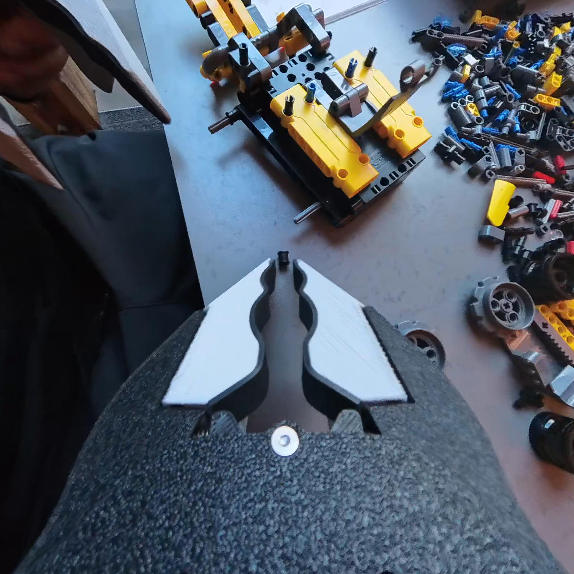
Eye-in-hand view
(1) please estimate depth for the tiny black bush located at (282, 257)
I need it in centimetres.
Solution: 15.2
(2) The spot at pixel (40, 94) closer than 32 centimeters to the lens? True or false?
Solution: True
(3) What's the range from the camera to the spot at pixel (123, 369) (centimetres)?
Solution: 21.4
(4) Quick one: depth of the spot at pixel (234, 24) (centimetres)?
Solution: 17.8
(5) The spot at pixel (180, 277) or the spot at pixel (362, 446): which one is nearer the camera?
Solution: spot at pixel (362, 446)
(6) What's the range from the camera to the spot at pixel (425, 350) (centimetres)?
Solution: 14.3
